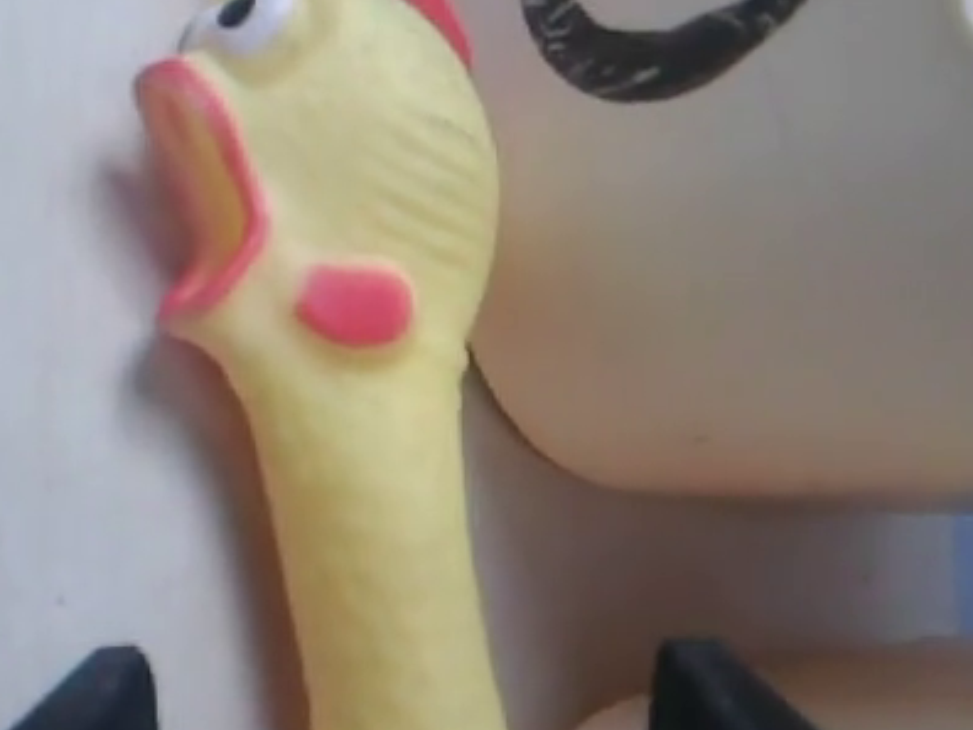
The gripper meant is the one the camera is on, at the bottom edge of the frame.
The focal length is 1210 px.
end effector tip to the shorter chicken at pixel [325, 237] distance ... 3 in
